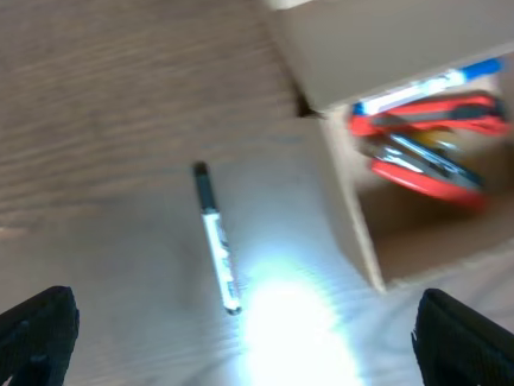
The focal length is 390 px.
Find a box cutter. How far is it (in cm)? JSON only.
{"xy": [471, 112], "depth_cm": 34.8}
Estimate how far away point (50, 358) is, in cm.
8.5
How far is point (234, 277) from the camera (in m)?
0.38
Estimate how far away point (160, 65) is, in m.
0.35
